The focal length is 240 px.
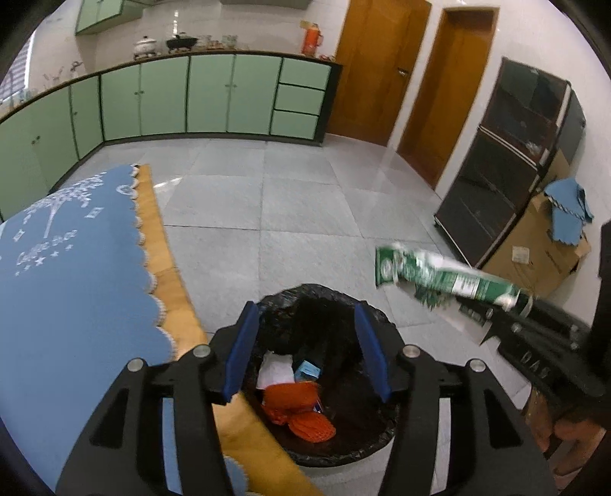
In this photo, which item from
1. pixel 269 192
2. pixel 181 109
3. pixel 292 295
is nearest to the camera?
pixel 292 295

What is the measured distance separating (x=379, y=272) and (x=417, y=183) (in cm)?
198.8

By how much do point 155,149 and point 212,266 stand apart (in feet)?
4.441

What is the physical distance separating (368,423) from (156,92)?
2280mm

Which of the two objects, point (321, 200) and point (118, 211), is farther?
point (321, 200)

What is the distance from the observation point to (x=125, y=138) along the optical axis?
1.469 meters

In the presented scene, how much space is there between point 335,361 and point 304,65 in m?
1.868

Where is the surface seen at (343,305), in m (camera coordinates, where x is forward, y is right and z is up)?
(0.455, 0.070, -0.109)

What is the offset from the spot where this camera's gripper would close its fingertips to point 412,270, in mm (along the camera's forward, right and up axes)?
(36, 80, 19)

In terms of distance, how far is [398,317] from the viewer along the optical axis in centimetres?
81.7

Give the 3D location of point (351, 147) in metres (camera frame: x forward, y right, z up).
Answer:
(2.137, 0.437, 1.013)

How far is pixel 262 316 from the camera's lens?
1.324ft

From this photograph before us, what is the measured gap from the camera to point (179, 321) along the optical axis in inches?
6.73

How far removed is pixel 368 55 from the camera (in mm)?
1700

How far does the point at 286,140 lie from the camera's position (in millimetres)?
1823

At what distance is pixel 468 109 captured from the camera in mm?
1440

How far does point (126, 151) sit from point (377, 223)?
79.22 inches

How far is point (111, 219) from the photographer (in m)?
0.216

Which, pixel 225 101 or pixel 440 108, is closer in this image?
pixel 225 101

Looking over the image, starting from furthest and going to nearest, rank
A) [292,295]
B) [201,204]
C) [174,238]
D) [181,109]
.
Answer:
[181,109], [201,204], [174,238], [292,295]

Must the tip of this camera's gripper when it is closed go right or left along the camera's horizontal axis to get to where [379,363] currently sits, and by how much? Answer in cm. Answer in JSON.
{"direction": "right", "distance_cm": 2.7}

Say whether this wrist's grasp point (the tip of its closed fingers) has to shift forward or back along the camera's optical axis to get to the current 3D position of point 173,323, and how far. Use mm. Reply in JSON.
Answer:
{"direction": "forward", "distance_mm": 36}

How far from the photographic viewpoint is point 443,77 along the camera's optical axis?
64.14 inches

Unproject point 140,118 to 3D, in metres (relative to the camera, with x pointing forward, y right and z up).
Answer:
(1.389, -1.430, 1.128)

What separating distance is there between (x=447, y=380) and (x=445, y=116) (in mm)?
2557

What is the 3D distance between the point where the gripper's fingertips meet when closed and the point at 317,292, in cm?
33.1

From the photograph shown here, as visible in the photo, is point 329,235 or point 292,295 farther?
point 329,235
